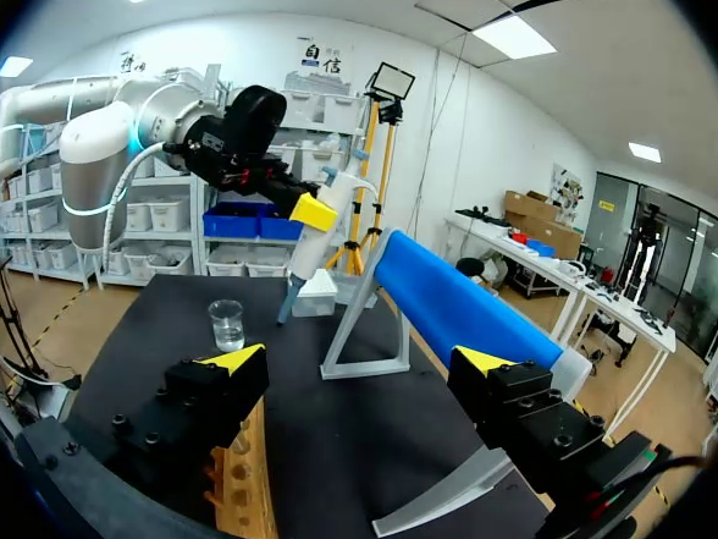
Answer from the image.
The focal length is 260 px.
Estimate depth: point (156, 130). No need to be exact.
7 in.

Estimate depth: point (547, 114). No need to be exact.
102 in.

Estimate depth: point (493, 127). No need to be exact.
98 in.

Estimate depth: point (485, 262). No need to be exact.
105 in.

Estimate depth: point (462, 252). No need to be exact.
112 in.

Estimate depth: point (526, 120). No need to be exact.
100 in.

